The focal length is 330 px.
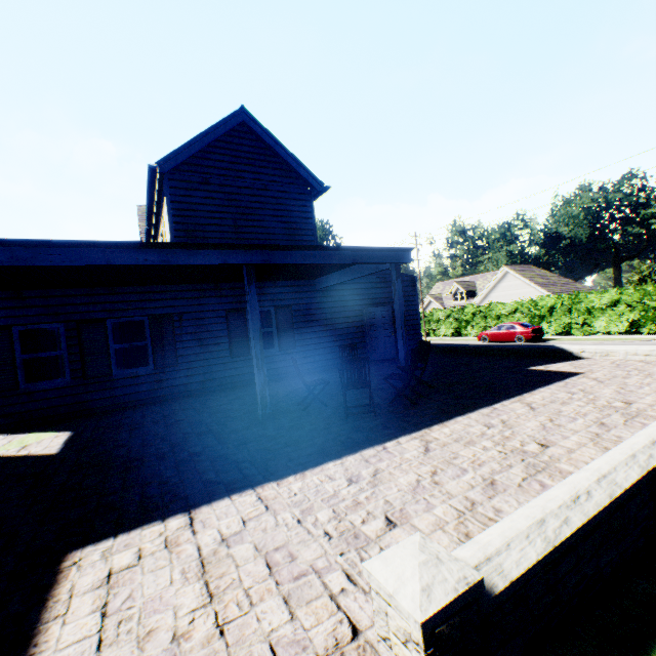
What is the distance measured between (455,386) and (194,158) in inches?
414

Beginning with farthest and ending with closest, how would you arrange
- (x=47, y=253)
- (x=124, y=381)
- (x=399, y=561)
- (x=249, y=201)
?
1. (x=249, y=201)
2. (x=124, y=381)
3. (x=47, y=253)
4. (x=399, y=561)

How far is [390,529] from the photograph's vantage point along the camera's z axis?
2.85m

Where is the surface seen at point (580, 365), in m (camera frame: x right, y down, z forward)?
(6.60, 0.98, 8.56)

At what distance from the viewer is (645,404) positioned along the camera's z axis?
522 cm

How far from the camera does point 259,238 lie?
38.3ft

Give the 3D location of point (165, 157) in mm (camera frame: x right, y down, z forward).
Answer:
(-4806, -5049, 9703)

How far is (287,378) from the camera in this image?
11.5 meters

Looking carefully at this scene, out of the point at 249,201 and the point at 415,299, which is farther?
the point at 415,299

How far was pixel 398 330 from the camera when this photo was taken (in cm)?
863

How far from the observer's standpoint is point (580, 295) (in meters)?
25.3

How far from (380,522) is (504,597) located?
1.26 metres

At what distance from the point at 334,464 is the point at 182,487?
6.22ft

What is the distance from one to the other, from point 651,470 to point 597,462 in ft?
1.34

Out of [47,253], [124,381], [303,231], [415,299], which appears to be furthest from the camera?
[415,299]

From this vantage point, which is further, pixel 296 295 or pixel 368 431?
pixel 296 295

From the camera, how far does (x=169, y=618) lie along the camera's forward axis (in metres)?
2.18

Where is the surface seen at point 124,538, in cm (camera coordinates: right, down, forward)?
(-194, 201, 312)

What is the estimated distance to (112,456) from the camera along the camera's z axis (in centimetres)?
543

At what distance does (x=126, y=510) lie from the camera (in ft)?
11.9

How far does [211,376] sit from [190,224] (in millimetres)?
4946

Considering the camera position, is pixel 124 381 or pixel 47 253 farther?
pixel 124 381

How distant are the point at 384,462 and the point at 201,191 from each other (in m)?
10.3
